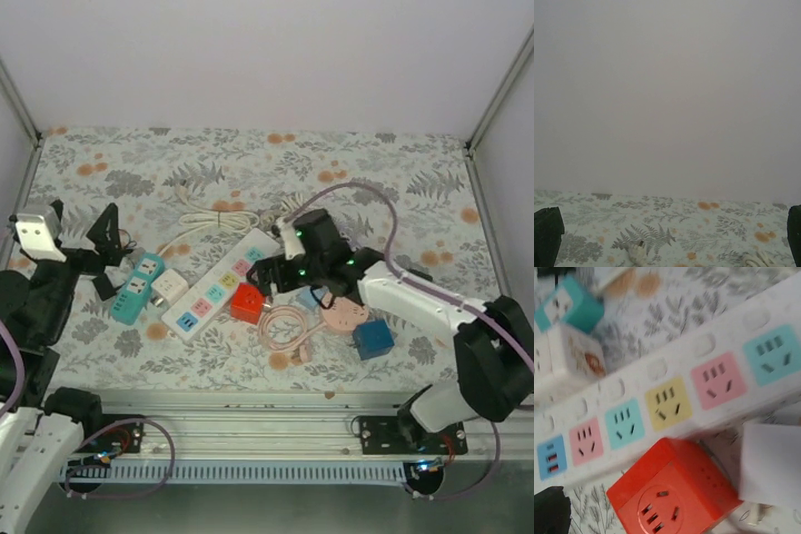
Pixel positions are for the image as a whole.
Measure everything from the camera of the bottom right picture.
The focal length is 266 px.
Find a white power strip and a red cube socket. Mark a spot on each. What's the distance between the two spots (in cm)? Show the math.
White power strip: pixel (685, 373), depth ≈ 20.1 cm
Red cube socket: pixel (660, 502), depth ≈ 15.6 cm
Gap in the image plane ≈ 8.3 cm
Depth gap = 20.1 − 15.6 = 4.5 cm
Straight-line distance = √(gap in the image plane² + depth gap²) = √(8.3² + 4.5²) = 9.4 cm
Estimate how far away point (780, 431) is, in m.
0.168
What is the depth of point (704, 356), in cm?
19.8
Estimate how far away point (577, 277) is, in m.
0.325
